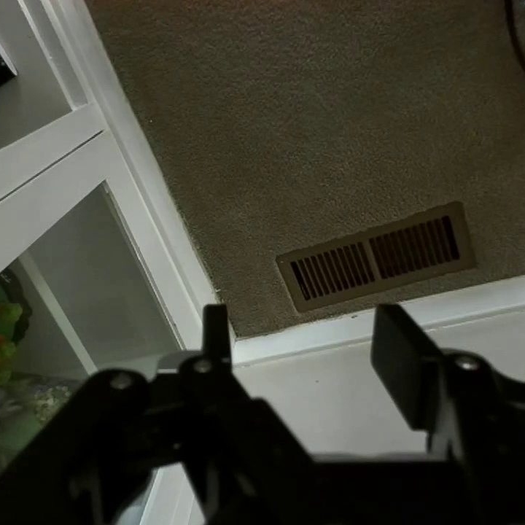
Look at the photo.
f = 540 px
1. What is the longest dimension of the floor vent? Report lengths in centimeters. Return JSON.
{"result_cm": 32.9}
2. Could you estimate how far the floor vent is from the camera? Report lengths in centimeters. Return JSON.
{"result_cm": 95.0}
